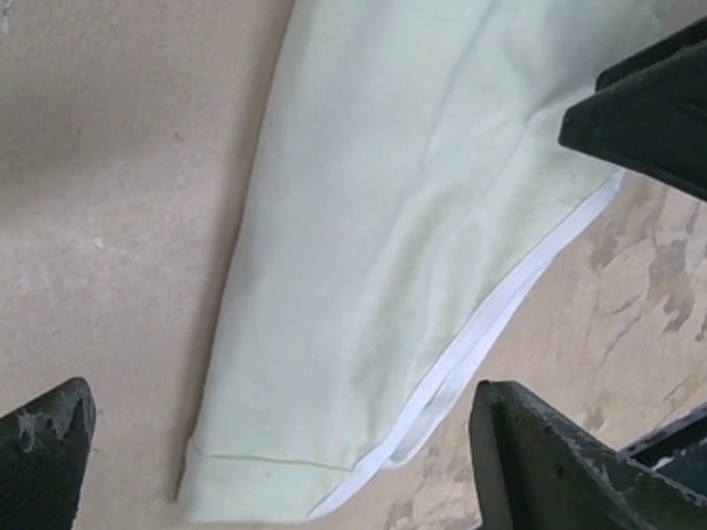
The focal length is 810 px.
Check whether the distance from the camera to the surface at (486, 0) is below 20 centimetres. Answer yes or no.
No.
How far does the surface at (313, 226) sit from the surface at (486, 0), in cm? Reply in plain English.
About 9.2 centimetres apart.
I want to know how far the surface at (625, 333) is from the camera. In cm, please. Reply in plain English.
The depth is 35.5 centimetres.
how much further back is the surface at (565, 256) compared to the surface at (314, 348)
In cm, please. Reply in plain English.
By about 5.5 centimetres.
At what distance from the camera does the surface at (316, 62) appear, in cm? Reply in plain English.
It's roughly 23.3 centimetres from the lens.
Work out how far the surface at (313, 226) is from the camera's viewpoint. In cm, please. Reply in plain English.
The surface at (313, 226) sits about 25.0 centimetres away.
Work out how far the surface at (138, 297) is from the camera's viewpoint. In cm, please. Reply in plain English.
22.5 centimetres, roughly.
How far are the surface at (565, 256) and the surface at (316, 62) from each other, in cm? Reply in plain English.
Close to 13.8 centimetres.
